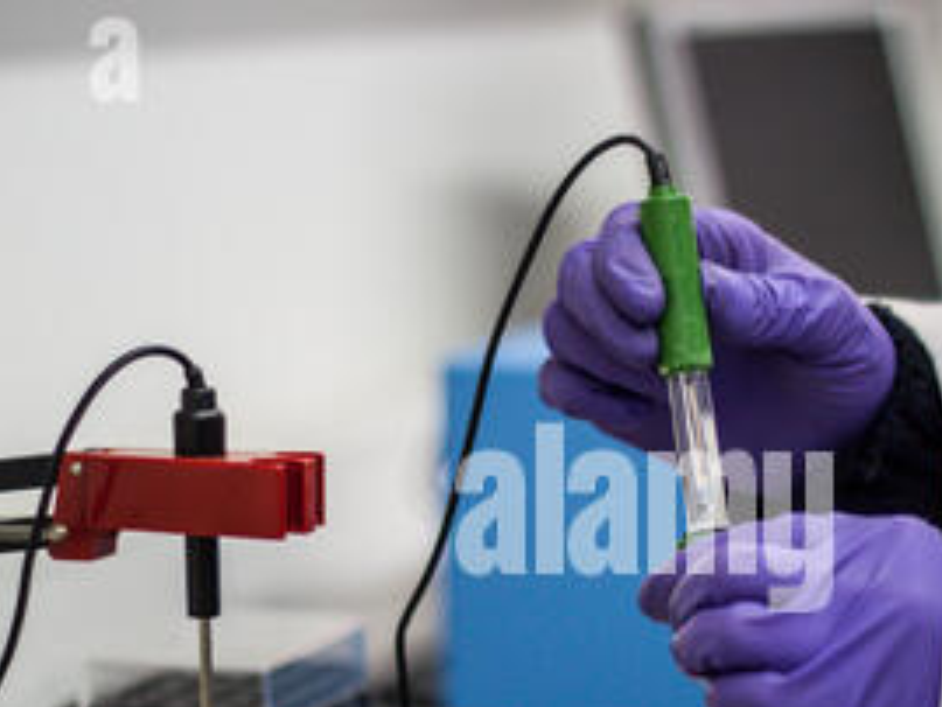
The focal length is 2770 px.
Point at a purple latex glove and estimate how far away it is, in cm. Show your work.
Location: (754, 341)
Edge pixels: (548, 316), (894, 369)
Size in pixels = sqrt((894 - 548)^2 + (369 - 316)^2) = 350 px
Real size: about 12.0 cm
Distance from the camera = focal length * real size / size in pixels = 2770 * 12.0 / 350 = 95.0 cm
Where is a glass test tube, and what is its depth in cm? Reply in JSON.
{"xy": [705, 519], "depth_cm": 84.7}
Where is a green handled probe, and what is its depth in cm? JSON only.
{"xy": [695, 442], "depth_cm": 86.0}
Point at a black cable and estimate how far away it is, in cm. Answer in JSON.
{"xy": [446, 533], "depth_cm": 85.0}
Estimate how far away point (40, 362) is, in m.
1.03
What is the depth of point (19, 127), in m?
1.06
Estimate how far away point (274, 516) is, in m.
0.78
